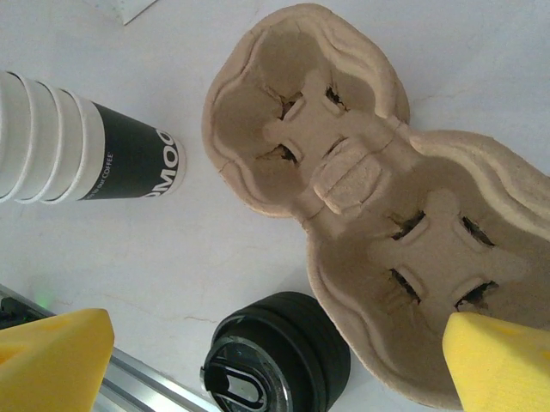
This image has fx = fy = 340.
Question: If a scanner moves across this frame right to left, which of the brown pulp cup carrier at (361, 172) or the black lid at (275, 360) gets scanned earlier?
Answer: The brown pulp cup carrier

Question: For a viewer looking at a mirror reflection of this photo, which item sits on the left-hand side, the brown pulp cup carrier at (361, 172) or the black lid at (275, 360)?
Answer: The brown pulp cup carrier

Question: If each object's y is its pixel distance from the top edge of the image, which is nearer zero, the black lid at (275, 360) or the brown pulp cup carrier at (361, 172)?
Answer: The brown pulp cup carrier

